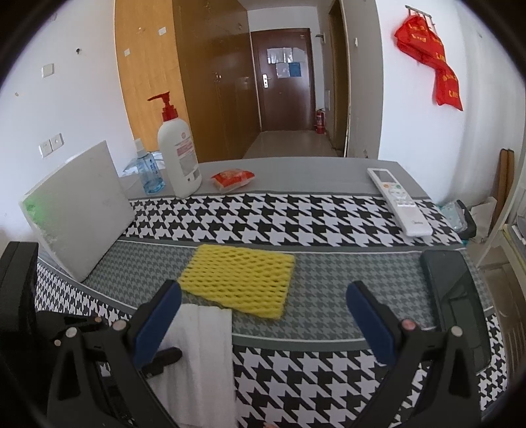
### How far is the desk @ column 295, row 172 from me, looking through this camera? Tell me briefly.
The camera is 39.2cm from the desk @ column 295, row 172.

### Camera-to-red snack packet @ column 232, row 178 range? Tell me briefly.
I'd estimate 34.2cm.

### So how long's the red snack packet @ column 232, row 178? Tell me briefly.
Maybe 7.1cm.

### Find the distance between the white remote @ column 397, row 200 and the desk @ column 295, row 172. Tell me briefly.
roughly 20.6cm

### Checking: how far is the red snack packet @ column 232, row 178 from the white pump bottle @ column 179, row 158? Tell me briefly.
Roughly 10.3cm in a straight line.

